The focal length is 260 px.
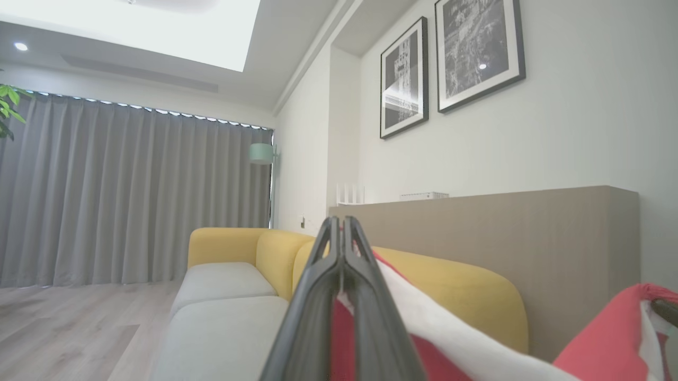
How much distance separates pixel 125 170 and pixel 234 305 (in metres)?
2.784

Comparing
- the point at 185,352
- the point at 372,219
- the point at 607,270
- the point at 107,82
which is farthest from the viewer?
the point at 107,82

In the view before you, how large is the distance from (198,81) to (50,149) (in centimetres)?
175.6

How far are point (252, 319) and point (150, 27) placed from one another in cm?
264.8

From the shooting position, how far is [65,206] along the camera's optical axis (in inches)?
104.41

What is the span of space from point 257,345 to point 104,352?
1254 mm

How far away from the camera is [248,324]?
1.015 m

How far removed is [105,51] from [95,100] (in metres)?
0.686

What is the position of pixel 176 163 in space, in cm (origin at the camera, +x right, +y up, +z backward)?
(-204.3, 48.0, -322.2)

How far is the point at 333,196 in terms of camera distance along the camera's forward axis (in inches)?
77.04

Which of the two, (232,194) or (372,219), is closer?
(372,219)

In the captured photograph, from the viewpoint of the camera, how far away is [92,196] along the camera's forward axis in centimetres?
281.6

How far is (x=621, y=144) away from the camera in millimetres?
712

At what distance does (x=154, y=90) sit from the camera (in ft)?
10.320

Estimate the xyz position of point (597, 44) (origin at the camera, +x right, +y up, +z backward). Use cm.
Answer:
(82.3, 50.3, -77.0)

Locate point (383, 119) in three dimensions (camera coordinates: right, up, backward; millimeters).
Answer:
(306, 571, -1785)

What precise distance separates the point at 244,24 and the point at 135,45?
1.183 meters

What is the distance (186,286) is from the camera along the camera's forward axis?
5.490 feet

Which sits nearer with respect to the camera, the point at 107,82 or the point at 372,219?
the point at 372,219

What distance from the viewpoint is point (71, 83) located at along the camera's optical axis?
2.741 m

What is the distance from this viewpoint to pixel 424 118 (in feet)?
4.762

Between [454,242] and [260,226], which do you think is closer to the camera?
[454,242]

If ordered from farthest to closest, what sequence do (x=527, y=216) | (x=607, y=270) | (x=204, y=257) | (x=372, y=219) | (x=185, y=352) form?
(x=204, y=257) > (x=372, y=219) > (x=185, y=352) > (x=527, y=216) > (x=607, y=270)
